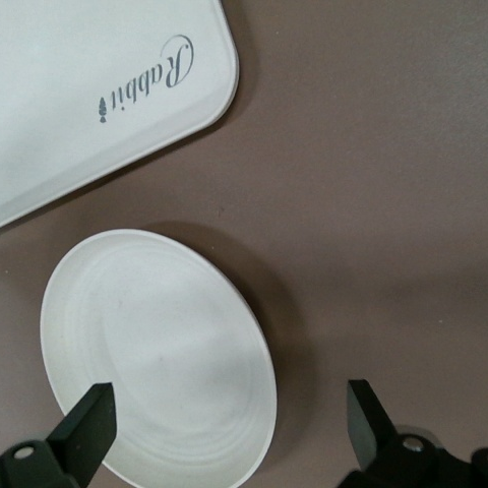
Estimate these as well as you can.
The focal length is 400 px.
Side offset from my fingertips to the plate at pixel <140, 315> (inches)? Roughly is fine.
3 inches to the left

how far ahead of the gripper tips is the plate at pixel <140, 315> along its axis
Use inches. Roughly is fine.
5 inches

